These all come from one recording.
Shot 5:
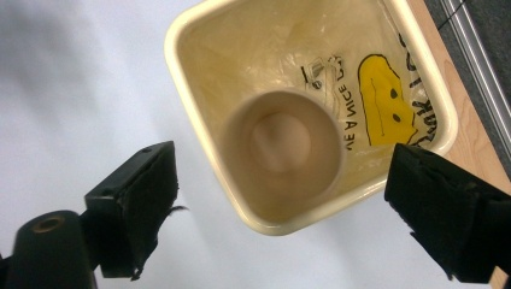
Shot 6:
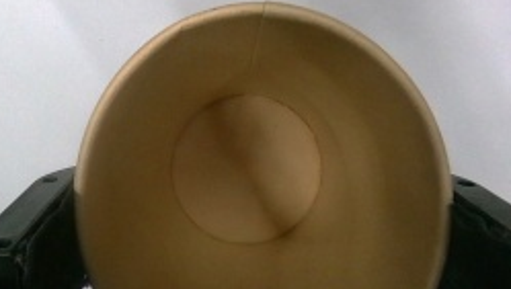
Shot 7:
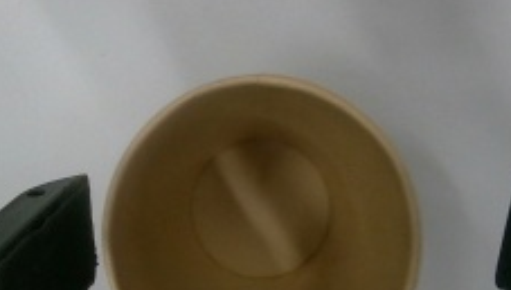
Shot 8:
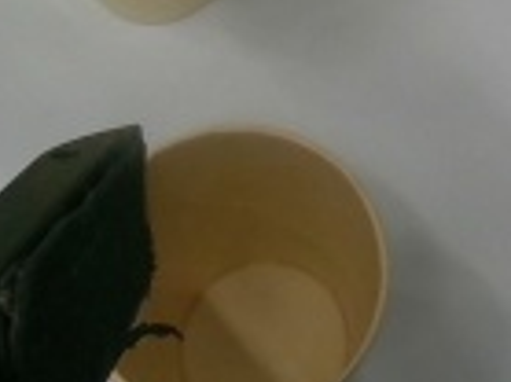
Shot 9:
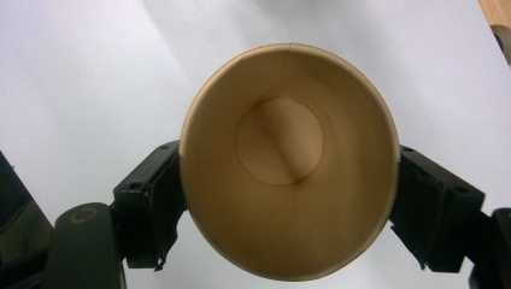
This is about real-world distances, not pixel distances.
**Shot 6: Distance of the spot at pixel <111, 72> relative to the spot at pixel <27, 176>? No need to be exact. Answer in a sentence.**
The estimated distance from the spot at pixel <111, 72> to the spot at pixel <27, 176> is 3 inches.

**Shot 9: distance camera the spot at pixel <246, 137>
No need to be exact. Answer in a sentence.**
The distance between the lens and the spot at pixel <246, 137> is 6 inches.

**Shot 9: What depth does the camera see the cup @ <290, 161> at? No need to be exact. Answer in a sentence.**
Seen from the camera, the cup @ <290, 161> lies at a depth of 6 inches.

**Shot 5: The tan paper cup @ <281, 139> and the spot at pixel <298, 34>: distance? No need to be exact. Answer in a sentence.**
From the tan paper cup @ <281, 139> to the spot at pixel <298, 34> it is 4 inches.

